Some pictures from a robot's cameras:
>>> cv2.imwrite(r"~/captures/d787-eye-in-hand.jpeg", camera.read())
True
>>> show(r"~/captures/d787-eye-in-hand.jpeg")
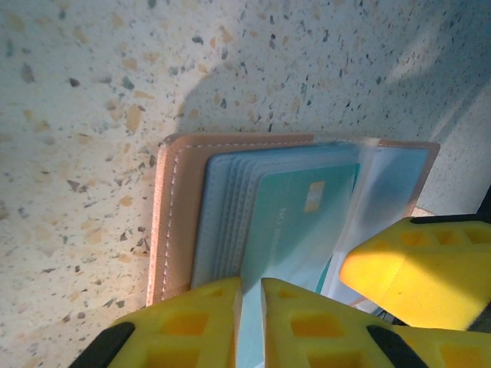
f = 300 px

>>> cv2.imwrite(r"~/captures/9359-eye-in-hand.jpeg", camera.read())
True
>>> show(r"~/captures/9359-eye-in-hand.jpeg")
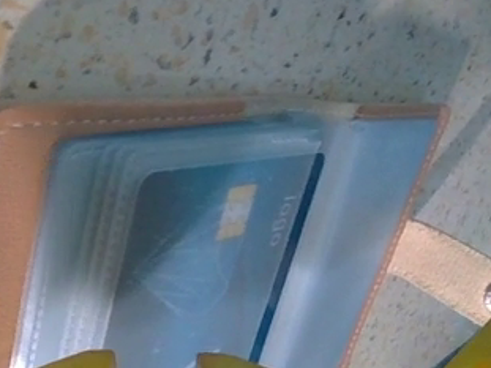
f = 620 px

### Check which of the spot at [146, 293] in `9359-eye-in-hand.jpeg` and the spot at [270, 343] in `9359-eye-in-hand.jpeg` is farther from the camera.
the spot at [270, 343] in `9359-eye-in-hand.jpeg`

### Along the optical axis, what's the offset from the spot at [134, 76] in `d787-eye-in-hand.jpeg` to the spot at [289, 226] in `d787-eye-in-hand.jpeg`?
1.4 inches

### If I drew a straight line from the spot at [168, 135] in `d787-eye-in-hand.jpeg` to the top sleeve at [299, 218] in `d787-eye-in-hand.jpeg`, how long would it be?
2.0 inches

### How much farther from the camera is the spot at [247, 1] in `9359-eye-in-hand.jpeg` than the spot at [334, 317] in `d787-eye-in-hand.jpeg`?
1.9 inches

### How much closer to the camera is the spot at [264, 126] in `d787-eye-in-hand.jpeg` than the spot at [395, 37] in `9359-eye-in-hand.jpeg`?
3.0 inches

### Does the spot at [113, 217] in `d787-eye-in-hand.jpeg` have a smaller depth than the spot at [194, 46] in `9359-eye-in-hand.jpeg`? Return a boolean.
true

